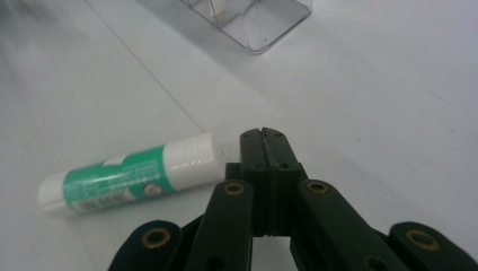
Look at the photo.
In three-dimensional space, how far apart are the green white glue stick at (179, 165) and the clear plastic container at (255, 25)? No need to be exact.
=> ~122 millimeters
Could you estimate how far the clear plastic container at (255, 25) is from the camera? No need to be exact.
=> ~183 millimeters
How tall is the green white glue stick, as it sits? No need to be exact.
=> ~26 millimeters
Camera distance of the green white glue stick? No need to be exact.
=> ~122 millimeters
